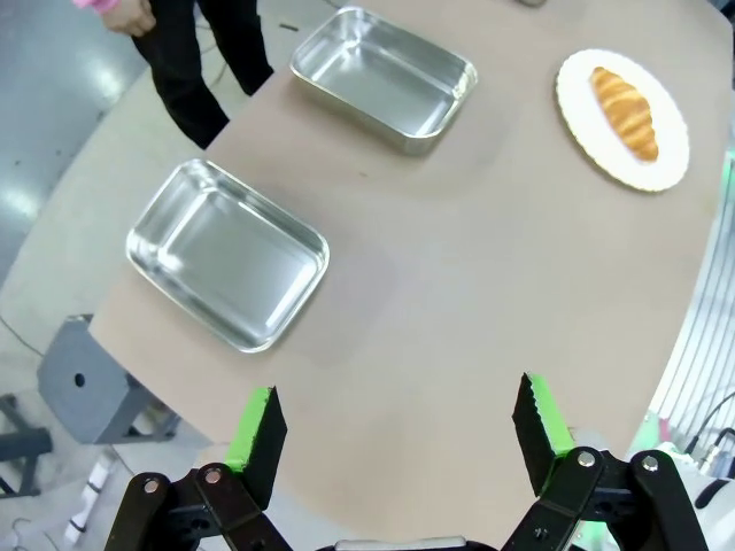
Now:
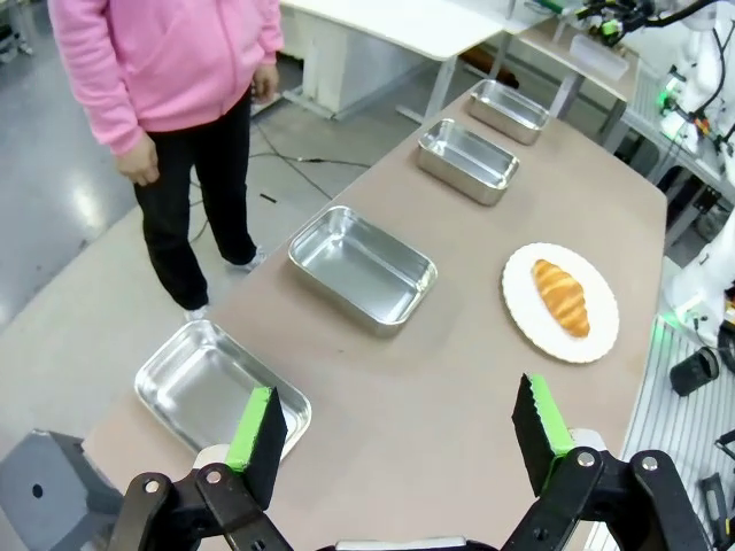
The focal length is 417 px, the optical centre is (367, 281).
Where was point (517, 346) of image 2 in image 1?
[577, 165]
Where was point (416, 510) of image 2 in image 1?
[461, 363]
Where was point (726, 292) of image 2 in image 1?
out of view
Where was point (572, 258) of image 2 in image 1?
[636, 70]
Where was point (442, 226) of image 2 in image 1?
[480, 26]
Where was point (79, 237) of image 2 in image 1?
[96, 108]
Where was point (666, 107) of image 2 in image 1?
out of view
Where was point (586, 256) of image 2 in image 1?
[650, 70]
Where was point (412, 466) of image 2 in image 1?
[457, 310]
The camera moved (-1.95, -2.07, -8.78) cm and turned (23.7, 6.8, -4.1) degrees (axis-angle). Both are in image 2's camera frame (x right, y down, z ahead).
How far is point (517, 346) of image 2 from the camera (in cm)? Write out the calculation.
Same point in image 1: (577, 165)
Lens distortion: too large to triangulate
Estimated depth ≈ 57.8 cm
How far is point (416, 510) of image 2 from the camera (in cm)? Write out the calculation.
Same point in image 1: (461, 363)
Lens distortion: too large to triangulate
Estimated depth ≈ 43.2 cm
